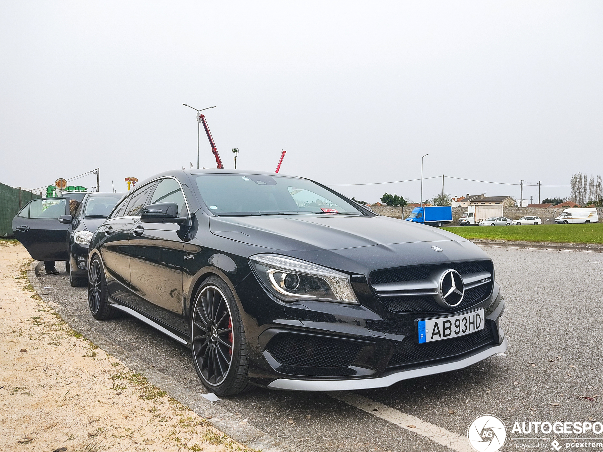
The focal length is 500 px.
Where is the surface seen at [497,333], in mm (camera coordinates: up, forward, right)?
(-701, 3248, 1279)

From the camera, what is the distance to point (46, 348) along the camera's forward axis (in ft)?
14.0

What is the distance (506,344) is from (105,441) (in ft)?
9.83

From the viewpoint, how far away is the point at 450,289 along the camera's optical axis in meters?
2.92

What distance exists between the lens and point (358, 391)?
321 cm

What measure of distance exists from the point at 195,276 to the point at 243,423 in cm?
107

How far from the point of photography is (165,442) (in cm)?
251

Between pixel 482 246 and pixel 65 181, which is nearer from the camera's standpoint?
pixel 482 246

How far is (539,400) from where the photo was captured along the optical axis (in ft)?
9.77

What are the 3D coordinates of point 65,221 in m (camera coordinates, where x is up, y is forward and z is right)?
(0.08, 8.47, -4.00)

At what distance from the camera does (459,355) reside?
9.74 feet

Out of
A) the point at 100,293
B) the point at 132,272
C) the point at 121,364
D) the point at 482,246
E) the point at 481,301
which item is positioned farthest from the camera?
the point at 482,246

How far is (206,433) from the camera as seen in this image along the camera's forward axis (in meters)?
2.60

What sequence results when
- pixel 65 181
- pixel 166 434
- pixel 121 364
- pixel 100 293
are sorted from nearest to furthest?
pixel 166 434, pixel 121 364, pixel 100 293, pixel 65 181

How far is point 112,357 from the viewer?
13.2 feet

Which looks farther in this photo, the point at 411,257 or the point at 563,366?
the point at 563,366

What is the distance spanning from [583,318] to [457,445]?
11.5 feet

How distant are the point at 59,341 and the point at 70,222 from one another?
4.46 meters

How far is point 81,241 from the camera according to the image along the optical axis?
7.74 m

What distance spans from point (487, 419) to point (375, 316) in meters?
0.85

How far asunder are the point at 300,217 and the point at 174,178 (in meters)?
1.36

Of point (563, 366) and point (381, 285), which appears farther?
point (563, 366)

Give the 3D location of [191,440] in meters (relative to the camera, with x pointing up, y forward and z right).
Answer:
(-1.09, 2.52, -0.56)
